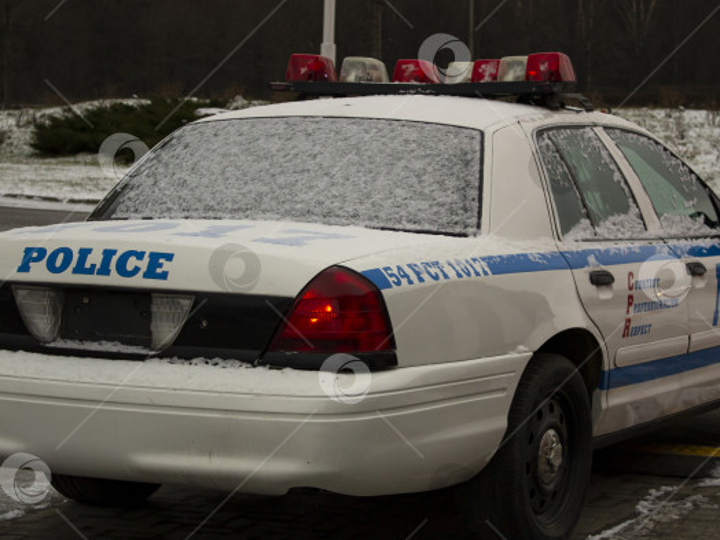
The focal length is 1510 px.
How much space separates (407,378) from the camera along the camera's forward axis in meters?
4.34

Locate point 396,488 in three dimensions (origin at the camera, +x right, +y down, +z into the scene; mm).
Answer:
(106, 639, 4408)

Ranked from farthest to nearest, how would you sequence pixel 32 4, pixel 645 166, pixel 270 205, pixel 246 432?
1. pixel 32 4
2. pixel 645 166
3. pixel 270 205
4. pixel 246 432

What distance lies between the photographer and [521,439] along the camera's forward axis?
4.83 m

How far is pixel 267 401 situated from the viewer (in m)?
4.22

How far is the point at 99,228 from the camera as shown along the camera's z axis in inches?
190

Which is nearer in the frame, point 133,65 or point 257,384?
point 257,384

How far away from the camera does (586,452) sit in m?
5.28

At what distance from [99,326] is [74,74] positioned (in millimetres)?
70642

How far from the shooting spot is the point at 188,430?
4.29 m

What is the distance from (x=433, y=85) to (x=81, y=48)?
69251mm

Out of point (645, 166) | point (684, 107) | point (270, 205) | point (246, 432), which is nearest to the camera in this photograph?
point (246, 432)

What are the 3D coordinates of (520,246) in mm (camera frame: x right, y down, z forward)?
(534, -78, 5031)

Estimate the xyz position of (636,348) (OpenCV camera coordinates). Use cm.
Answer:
(103, 29, 559)

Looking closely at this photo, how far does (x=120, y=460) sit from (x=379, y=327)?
846mm

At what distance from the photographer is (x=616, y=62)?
78629 millimetres

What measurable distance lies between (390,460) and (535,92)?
6.69 ft

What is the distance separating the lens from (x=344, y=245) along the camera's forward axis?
4519mm

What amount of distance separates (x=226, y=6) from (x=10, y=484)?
7098 cm

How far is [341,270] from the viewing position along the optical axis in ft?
14.2

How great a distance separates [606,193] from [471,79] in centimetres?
101

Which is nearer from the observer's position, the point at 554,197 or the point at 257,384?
the point at 257,384

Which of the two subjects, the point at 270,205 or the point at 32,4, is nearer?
the point at 270,205
